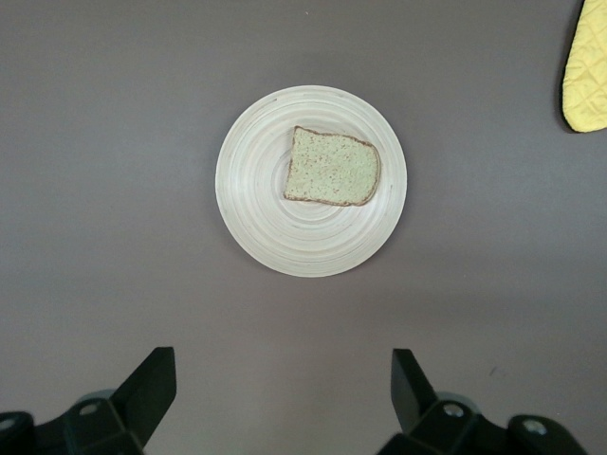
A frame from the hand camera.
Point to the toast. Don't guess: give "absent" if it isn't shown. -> (332, 169)
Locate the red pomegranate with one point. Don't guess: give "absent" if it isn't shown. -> absent
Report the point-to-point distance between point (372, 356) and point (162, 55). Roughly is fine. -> Approx. 0.62 m.
